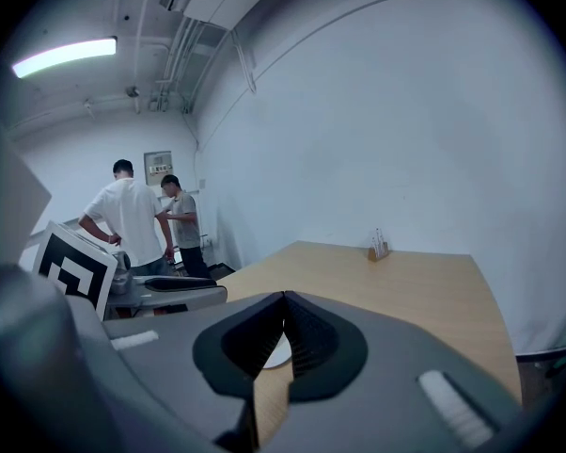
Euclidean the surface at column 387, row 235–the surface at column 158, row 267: 1490 millimetres
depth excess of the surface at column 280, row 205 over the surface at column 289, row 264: 340 millimetres
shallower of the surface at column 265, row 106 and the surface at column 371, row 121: the surface at column 371, row 121
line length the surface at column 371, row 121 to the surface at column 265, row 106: 765 millimetres
